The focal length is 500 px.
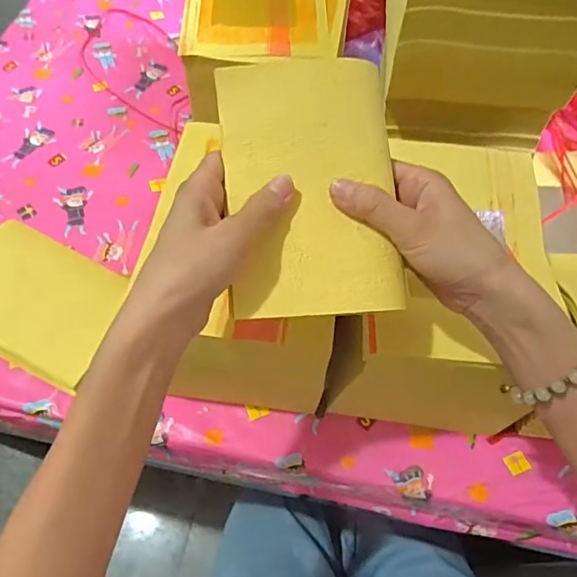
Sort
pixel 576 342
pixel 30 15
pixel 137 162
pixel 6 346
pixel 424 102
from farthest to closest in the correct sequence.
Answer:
pixel 30 15 → pixel 137 162 → pixel 424 102 → pixel 6 346 → pixel 576 342

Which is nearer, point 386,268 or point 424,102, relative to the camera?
point 386,268

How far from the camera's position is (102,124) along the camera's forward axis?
2.211 feet

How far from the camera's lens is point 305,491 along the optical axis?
0.51m

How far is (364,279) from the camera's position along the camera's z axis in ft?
1.00

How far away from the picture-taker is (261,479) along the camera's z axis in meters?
0.51

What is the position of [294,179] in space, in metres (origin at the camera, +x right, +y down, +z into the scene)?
(0.004, -0.069, 0.316)

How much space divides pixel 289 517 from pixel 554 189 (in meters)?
0.54

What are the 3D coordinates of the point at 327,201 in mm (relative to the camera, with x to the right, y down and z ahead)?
(25, -55, 313)

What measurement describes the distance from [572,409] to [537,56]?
308 mm

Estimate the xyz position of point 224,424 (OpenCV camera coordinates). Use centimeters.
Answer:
(-6.2, 13.1, 47.8)

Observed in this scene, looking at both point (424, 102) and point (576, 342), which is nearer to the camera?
point (576, 342)

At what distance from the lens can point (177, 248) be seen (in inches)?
10.43

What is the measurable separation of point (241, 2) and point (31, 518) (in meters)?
0.54

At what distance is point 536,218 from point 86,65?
65.2 cm

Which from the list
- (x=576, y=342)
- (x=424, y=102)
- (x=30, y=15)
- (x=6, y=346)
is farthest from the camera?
(x=30, y=15)

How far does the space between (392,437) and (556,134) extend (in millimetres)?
473

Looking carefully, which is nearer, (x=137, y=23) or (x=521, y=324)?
(x=521, y=324)

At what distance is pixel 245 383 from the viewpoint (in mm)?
496

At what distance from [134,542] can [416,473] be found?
875 mm

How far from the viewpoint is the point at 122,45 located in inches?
29.90

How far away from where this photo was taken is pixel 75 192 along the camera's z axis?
2.010 ft

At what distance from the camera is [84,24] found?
2.558 ft
